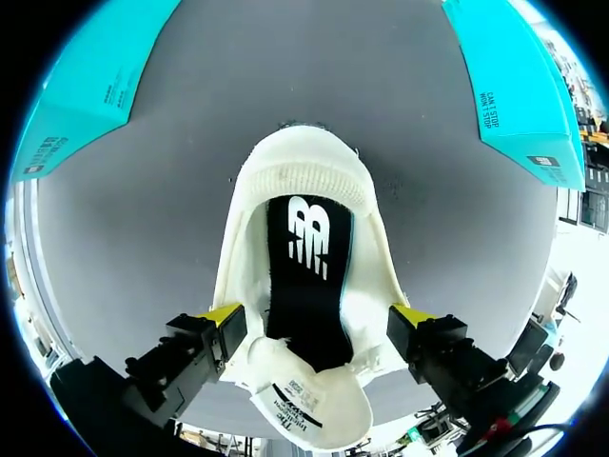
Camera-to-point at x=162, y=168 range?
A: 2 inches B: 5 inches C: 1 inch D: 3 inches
B: 5 inches
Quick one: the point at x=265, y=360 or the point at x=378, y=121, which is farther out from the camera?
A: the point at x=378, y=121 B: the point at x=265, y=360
A: the point at x=378, y=121
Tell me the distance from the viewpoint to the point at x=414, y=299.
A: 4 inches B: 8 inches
B: 8 inches
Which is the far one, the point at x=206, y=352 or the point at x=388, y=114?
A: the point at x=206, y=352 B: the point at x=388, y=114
B: the point at x=388, y=114
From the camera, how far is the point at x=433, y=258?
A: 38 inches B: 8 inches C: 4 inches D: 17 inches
B: 8 inches
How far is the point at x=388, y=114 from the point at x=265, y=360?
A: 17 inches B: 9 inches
B: 9 inches
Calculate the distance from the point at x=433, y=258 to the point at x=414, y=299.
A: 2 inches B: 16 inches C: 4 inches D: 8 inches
A: 2 inches
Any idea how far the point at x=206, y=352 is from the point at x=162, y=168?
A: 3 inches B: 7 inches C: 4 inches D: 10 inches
B: 7 inches
